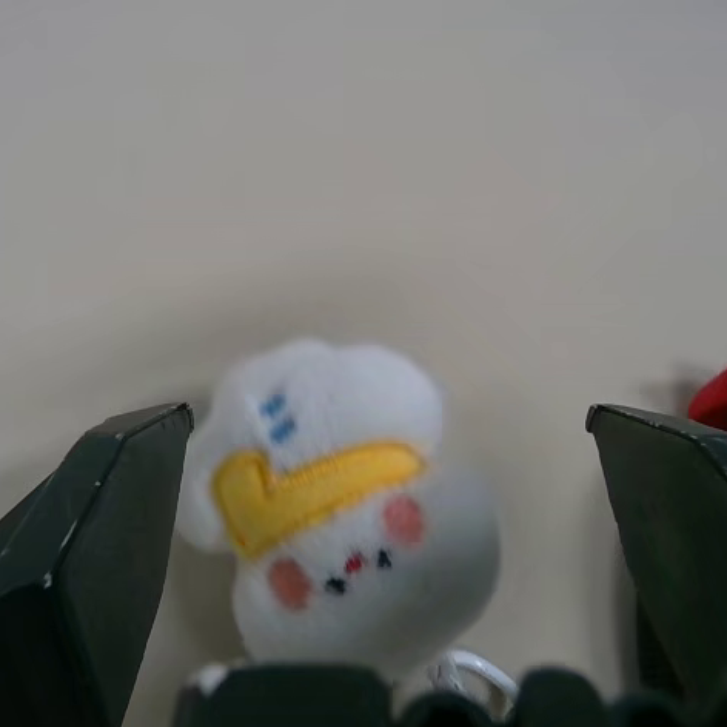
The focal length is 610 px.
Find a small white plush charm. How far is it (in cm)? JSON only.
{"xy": [365, 546], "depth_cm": 10.4}
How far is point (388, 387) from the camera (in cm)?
12.1
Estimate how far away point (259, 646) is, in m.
0.105
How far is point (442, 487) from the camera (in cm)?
11.5
